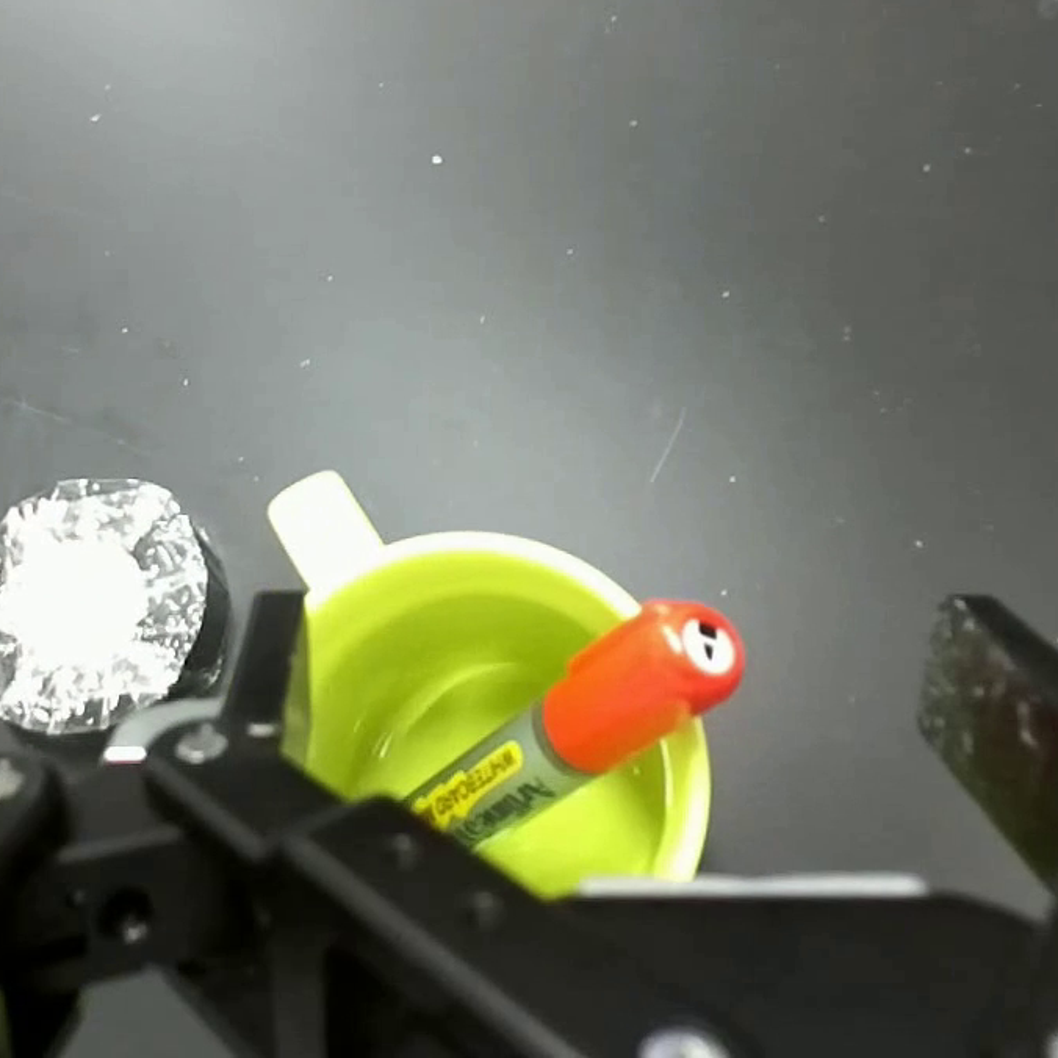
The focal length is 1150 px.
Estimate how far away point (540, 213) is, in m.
0.35
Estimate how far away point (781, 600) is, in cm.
29.9
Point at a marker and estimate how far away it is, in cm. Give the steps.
Position in the image: (581, 716)
Opposite edges: (551, 687), (607, 772)
Size in the image = sqrt((607 - 551)^2 + (772 - 687)^2) = 102 px
Real size ≈ 1.7 cm
Distance = focal length * real size / size in the image = 1150 * 1.7 / 102 = 19.2 cm
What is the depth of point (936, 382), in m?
0.31
